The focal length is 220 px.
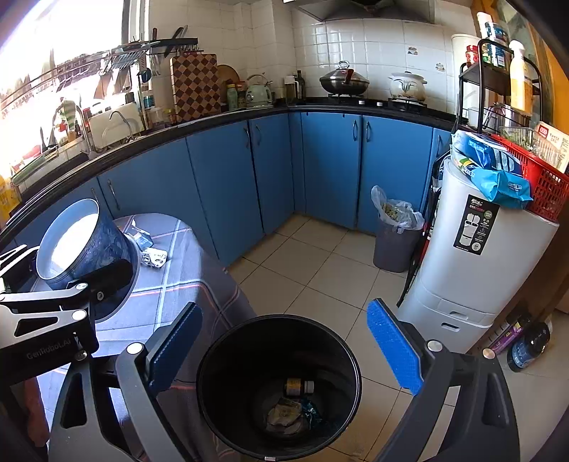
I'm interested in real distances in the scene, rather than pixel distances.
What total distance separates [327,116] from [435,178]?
2.150ft

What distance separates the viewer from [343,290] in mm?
1025

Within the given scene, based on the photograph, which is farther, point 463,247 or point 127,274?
point 463,247

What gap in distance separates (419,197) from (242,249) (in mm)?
1032

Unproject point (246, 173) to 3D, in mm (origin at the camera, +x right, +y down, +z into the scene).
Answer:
(-191, -345, 1068)

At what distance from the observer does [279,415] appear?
1.172 feet

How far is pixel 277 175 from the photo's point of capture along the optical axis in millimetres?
1280

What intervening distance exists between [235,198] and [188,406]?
97.4 cm

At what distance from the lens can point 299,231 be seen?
1.446 meters

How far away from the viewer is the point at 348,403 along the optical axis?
24.1 cm

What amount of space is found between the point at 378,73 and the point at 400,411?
1910 millimetres

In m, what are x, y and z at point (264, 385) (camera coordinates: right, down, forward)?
(-0.044, 0.322, 0.409)

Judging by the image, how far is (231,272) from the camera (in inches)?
46.28

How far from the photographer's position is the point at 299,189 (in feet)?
4.762

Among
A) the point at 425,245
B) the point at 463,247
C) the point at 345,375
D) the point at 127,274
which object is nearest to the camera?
the point at 127,274

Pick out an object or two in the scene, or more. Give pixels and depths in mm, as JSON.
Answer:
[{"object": "round black bin", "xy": [277, 384], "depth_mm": 412}, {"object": "grey bin", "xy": [395, 245], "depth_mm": 978}]

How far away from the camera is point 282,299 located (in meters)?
1.012

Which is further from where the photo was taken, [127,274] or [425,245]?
[425,245]
